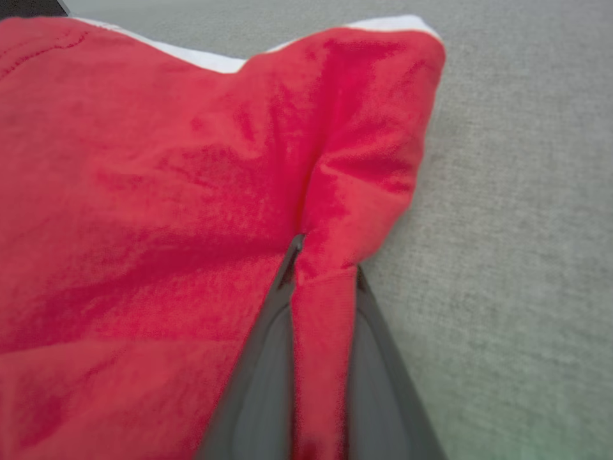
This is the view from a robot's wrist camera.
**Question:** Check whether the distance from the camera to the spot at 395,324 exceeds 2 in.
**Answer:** Yes.

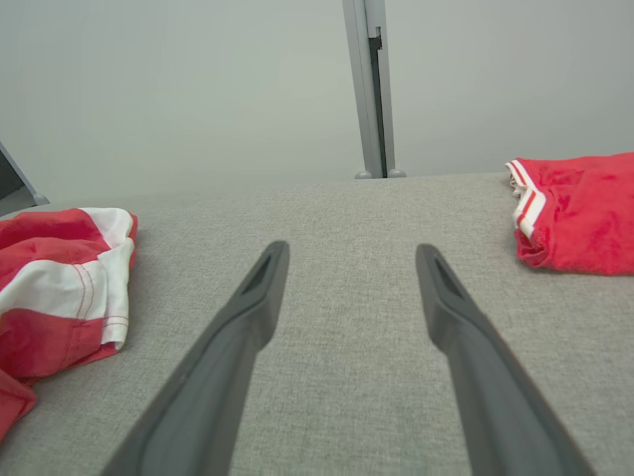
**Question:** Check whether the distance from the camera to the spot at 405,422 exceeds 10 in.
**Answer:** No.

